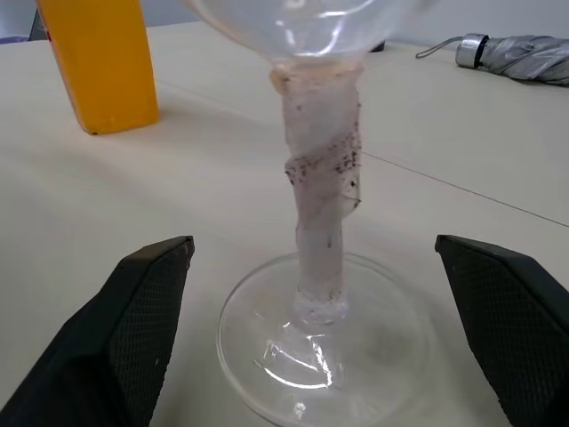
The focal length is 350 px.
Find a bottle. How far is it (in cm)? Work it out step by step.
Pixel: (98, 36)
Edges: (60, 69), (149, 51)
Size in the image = sqrt((149 - 60)**2 + (69 - 51)**2) = 91 px
Real size ~ 5.9 cm
Distance from the camera = focal length * real size / size in the image = 350 * 5.9 / 91 = 22.7 cm
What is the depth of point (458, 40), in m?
0.503
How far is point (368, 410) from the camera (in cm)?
9.3
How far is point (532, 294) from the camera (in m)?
0.064
